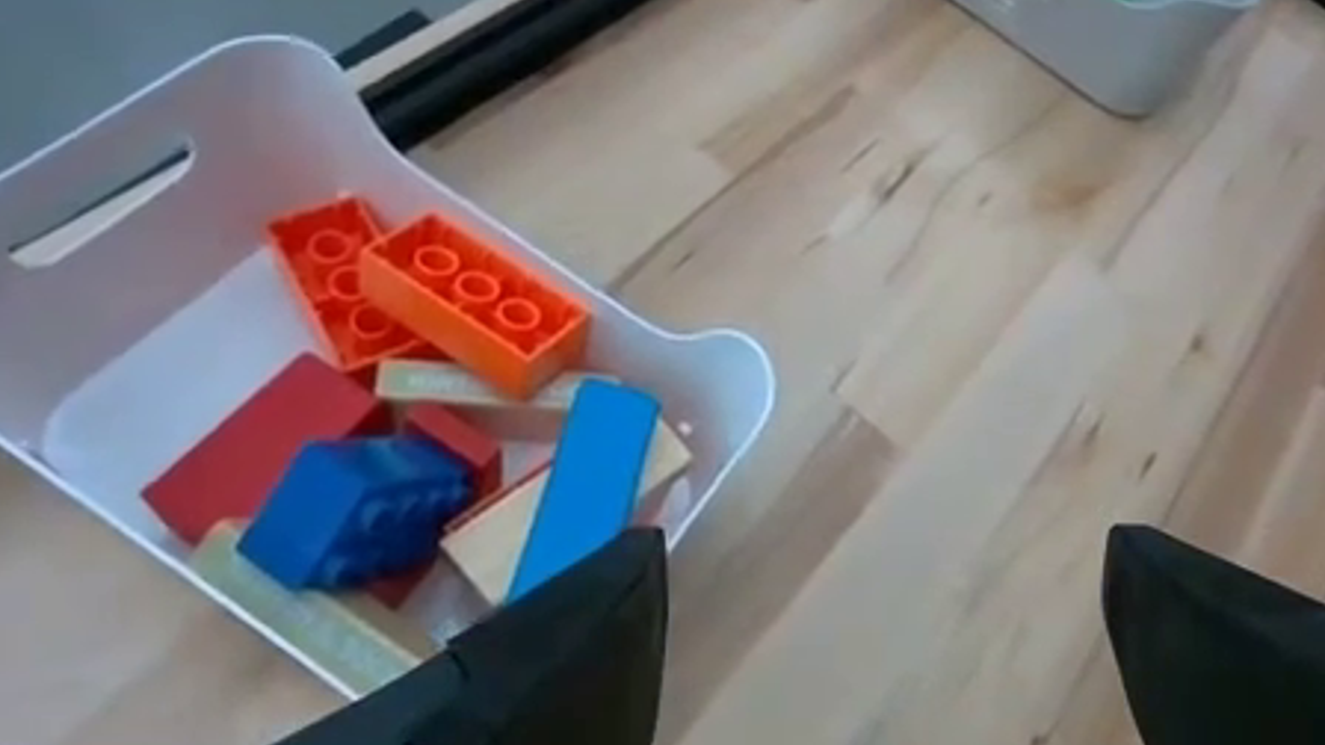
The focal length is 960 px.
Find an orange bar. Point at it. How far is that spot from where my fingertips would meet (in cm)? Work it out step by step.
Where the fingertips would meet: pixel (884, 575), depth ≈ 11.0 cm
Orange bar: pixel (453, 291), depth ≈ 29.9 cm
Forward = object depth − fingertip depth = 29.9 − 11.0 = 18.9 cm
Right of the fingertips ≈ -11.7 cm
Down from the fingertips ≈ -5.6 cm
Distance = √(forward² + right² + down²) = √(18.9² + (-11.7)² + (-5.6)²) = 22.9 cm
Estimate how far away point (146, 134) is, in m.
0.27
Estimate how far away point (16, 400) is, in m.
0.28
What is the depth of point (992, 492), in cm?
37.8
